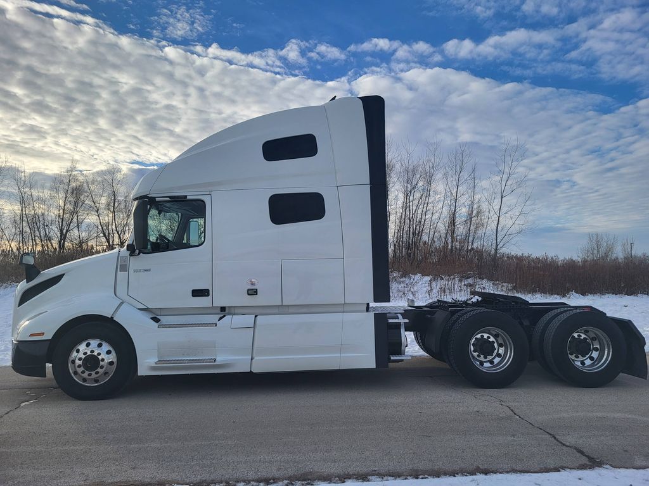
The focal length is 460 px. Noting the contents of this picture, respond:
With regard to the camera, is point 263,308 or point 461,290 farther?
point 461,290

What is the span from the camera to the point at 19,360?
616 centimetres

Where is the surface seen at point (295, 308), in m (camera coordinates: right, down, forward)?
(-0.42, 0.95, 6.71)

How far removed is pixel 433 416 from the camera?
549 cm

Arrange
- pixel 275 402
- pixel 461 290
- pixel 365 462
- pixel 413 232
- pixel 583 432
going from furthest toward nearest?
1. pixel 413 232
2. pixel 461 290
3. pixel 275 402
4. pixel 583 432
5. pixel 365 462

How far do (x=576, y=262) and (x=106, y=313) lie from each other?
20.9 meters

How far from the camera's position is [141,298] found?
21.3 feet

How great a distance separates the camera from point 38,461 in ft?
14.3

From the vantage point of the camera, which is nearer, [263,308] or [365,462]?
[365,462]

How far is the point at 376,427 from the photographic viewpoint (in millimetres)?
5137

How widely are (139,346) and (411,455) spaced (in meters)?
3.90

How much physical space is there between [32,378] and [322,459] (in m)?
6.00

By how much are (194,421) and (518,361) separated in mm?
4617

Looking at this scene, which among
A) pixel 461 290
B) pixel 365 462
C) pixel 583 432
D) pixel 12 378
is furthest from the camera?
pixel 461 290

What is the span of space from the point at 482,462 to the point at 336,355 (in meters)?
2.70

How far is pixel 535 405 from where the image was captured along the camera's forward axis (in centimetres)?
595

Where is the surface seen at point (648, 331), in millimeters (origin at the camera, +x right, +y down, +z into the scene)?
(8194, 2235, 11648)

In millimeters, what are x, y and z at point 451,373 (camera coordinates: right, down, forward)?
(2160, 2224, 7832)

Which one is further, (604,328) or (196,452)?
(604,328)

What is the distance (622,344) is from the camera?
6.88m

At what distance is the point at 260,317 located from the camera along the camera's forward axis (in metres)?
6.52

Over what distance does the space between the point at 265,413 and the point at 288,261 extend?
6.75 feet

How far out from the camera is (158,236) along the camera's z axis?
21.4 feet
